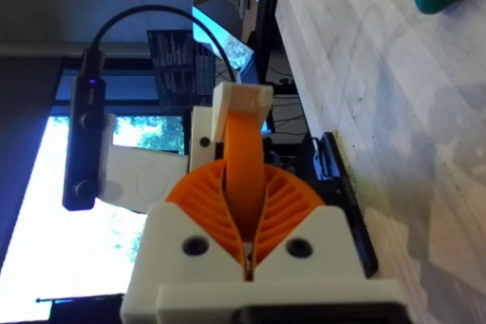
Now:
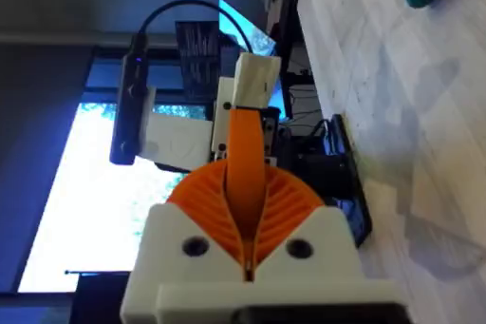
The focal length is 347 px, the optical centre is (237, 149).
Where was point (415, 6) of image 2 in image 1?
[427, 11]
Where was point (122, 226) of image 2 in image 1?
[99, 245]
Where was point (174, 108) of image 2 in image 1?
[150, 118]
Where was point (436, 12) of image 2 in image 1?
[454, 19]
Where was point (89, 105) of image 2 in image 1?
[59, 120]
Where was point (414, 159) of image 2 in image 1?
[431, 193]
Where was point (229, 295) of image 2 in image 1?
on the gripper
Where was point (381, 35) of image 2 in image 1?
[378, 45]
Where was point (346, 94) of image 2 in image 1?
[338, 110]
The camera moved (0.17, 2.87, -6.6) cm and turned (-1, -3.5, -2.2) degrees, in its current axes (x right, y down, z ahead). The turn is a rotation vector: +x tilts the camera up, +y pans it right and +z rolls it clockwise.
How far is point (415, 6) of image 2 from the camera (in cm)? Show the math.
Same point in image 1: (427, 11)
Lens distortion: small
Without the rotation = (427, 11) rotated by (1, 3.5, 2.2) degrees = (463, 7)
Disparity in x = 463 - 415 = 48 px
Pixels from centre = 463 - 237 = 226 px
Depth = (focal length * move right - pixels from centre * move ahead) / disparity = (347 * 0.17 - 226 * (-6.6)) / 48 = (58.99 - (-1491.6)) / 48 = 1550.59 / 48 = 32.3 cm
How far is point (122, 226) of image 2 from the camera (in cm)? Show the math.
Same point in image 1: (99, 245)
Lens distortion: small
Without the rotation = (99, 245) rotated by (1, 3.5, 2.2) degrees = (120, 232)
Disparity in y = 232 - 226 = 6 px, too small to triangulate
Depth ≈ 259.6 cm
